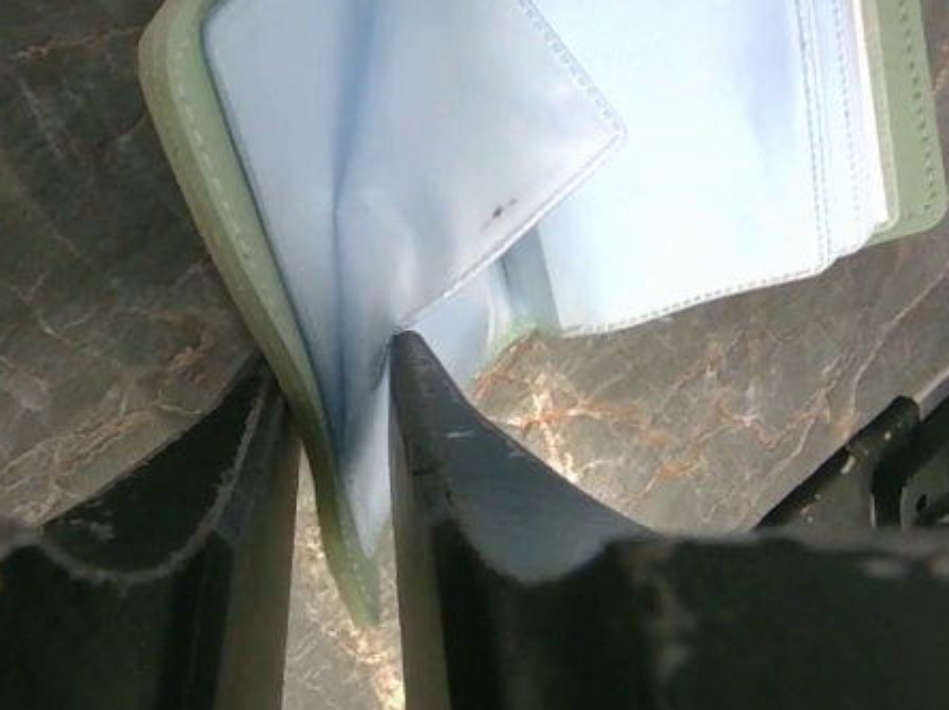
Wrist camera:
lateral move to align with the wallet at column 536, row 65: right: 3.1 centimeters
the wallet at column 536, row 65 depth along approach from the jaw tips: 3.2 centimeters
